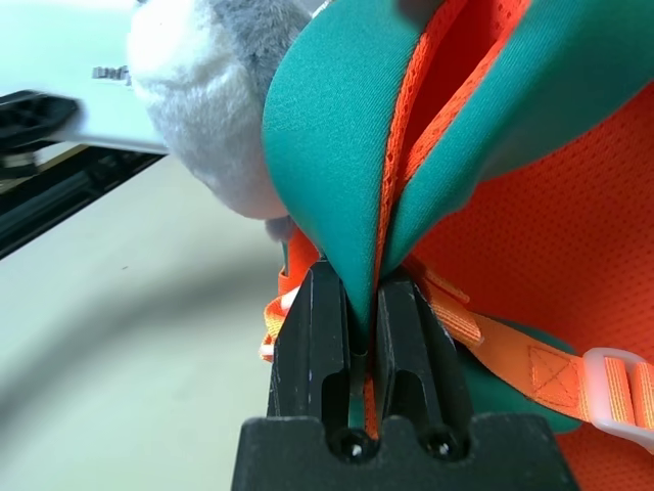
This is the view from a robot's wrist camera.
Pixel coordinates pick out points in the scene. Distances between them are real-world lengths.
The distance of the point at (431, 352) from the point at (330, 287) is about 0.027 m.
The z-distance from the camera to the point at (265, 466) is 0.057 m.
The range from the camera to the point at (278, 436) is 0.061 m.
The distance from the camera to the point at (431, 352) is 0.088 m.
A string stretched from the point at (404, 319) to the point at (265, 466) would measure 0.047 m.
